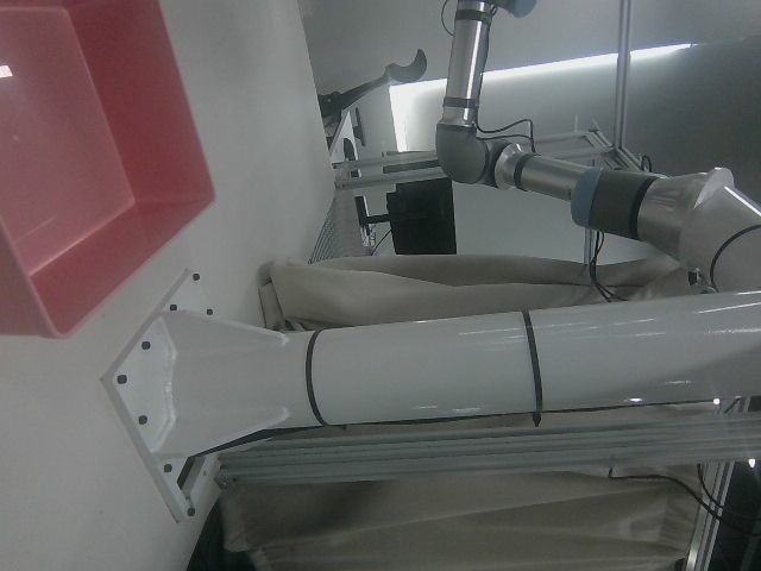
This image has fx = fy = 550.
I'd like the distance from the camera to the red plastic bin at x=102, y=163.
0.613 m
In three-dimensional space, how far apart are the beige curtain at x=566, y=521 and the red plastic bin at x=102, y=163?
1.239 m
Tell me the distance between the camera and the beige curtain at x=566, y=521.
1.307 m
